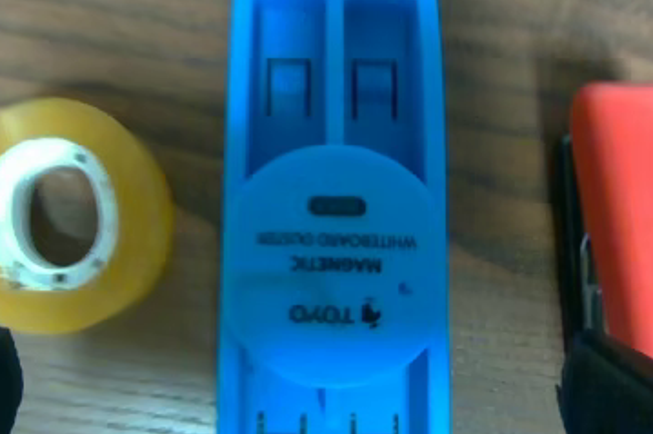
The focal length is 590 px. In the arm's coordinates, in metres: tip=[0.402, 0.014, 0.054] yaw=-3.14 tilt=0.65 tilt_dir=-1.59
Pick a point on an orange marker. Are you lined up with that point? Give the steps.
Orange marker: pixel (648, 244)
Where the gripper would land if lowered straight down: (278, 337)
Offset right in the image ≈ 0.079 m
Offset up in the image ≈ 0.021 m
Image right, in the arm's axes = (cos(yaw), sin(yaw)) = (cos(-3.14), sin(-3.14)) = (-1.000, -0.002)
Image up, in the arm's axes = (-sin(yaw), cos(yaw)) = (0.002, -1.000)
Move = offset right × image right + offset up × image up = 0.079 × (-1.000, -0.002) + 0.021 × (0.002, -1.000) = (-0.079, -0.021) m
Target = tip + move = (0.402, 0.014) + (-0.079, -0.021) = (0.323, -0.007) m
Distance to move = √((-0.079)² + (-0.021)²) = 0.082 m
Lined up (within 0.02 m)? 0.082 ≥ 0.02, so no
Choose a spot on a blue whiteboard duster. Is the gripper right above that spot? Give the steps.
Blue whiteboard duster: pixel (333, 244)
Where the gripper would land if lowered straight down: (278, 337)
Offset right in the image ≈ 0.012 m
Offset up in the image ≈ 0.021 m
Image right, in the arm's axes = (cos(yaw), sin(yaw)) = (cos(-3.14), sin(-3.14)) = (-1.000, -0.002)
Image up, in the arm's axes = (-sin(yaw), cos(yaw)) = (0.002, -1.000)
Move = offset right × image right + offset up × image up = 0.012 × (-1.000, -0.002) + 0.021 × (0.002, -1.000) = (-0.012, -0.021) m
Target = tip + move = (0.402, 0.014) + (-0.012, -0.021) = (0.390, -0.007) m
Distance to move = √((-0.012)² + (-0.021)²) = 0.024 m
Lined up (within 0.02 m)? 0.024 ≥ 0.02, so no
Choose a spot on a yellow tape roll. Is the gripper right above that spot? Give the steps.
Yellow tape roll: pixel (57, 211)
Where the gripper would land if lowered straight down: (278, 337)
Offset right in the image ≈ -0.060 m
Offset up in the image ≈ 0.029 m
Image right, in the arm's axes = (cos(yaw), sin(yaw)) = (cos(-3.14), sin(-3.14)) = (-1.000, -0.002)
Image up, in the arm's axes = (-sin(yaw), cos(yaw)) = (0.002, -1.000)
Move = offset right × image right + offset up × image up = -0.060 × (-1.000, -0.002) + 0.029 × (0.002, -1.000) = (0.060, -0.029) m
Target = tip + move = (0.402, 0.014) + (0.060, -0.029) = (0.462, -0.015) m
Distance to move = √(0.060² + (-0.029)²) = 0.067 m
Lined up (within 0.02 m)? 0.067 ≥ 0.02, so no
